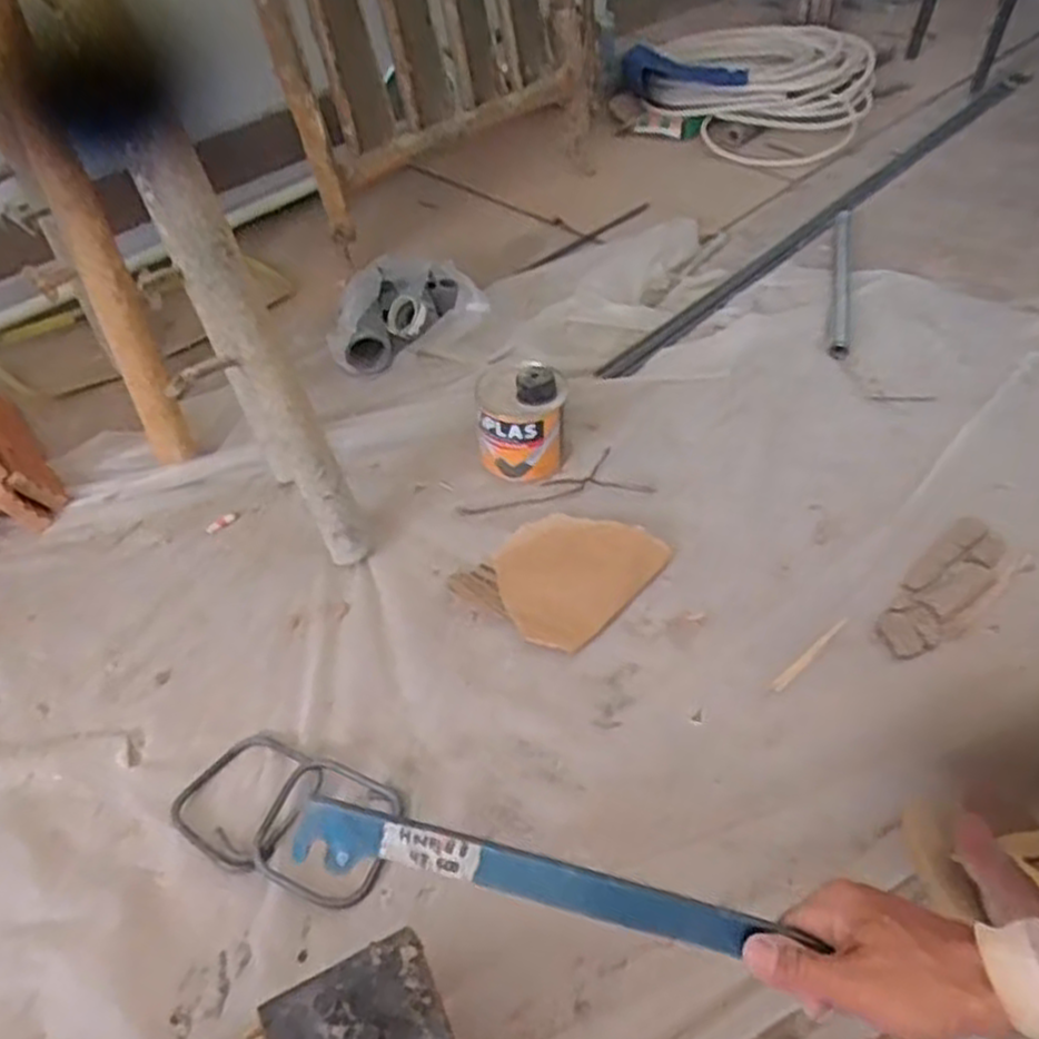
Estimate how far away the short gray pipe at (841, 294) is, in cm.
116.8
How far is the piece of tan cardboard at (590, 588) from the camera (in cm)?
81.6
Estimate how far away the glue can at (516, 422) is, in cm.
91.0
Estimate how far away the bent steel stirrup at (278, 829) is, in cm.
67.0
